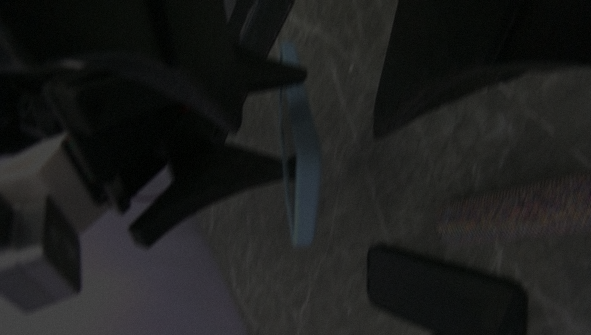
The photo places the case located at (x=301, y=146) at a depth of 5.5in.
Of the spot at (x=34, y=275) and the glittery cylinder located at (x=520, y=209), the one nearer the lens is the spot at (x=34, y=275).
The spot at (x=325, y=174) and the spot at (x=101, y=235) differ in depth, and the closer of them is the spot at (x=325, y=174).
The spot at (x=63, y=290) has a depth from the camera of 5.7in.
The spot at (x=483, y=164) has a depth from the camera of 10.3in.
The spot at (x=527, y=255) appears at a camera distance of 9.7in.
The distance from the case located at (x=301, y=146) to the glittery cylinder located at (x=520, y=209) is 7.2in.
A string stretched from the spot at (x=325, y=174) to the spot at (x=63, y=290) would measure 11.7in.
